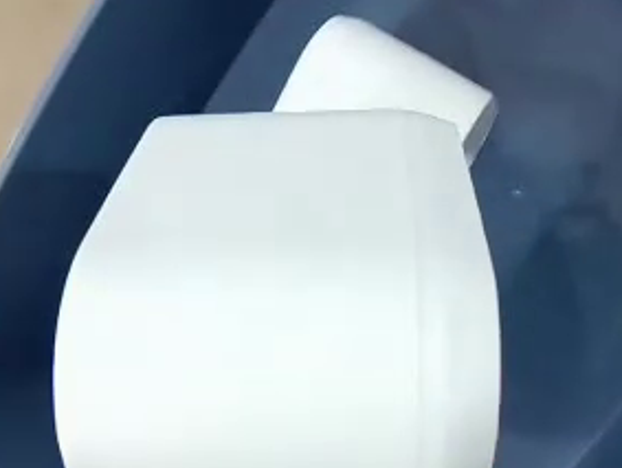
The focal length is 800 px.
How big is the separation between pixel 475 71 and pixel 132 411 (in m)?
0.211

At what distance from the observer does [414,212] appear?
8.7cm

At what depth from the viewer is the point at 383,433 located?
0.074 metres

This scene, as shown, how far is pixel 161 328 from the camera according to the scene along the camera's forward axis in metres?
0.077

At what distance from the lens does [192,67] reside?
0.845 feet

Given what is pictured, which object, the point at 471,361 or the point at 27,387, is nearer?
the point at 471,361

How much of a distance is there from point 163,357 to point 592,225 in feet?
0.681

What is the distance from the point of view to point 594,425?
0.256 m

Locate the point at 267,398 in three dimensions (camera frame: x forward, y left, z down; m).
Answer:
(0.075, 0.004, 0.016)

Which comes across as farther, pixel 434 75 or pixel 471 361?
pixel 434 75

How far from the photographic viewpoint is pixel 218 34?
0.845 feet

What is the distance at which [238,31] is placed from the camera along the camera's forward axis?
0.268 metres

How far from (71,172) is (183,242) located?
163 mm

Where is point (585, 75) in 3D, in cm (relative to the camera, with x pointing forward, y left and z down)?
(25.0, -9.1, -5.3)

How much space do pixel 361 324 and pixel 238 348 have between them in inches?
0.48

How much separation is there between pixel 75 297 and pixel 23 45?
0.273 meters

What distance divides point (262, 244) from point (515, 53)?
0.198 meters

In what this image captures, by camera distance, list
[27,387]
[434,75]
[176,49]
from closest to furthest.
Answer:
[434,75], [176,49], [27,387]

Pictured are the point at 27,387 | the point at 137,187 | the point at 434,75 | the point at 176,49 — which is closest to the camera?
the point at 137,187

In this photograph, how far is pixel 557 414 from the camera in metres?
0.260

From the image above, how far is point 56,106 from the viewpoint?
0.687 ft

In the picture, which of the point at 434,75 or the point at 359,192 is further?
the point at 434,75

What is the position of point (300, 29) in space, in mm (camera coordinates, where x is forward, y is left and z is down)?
(275, 4, -72)
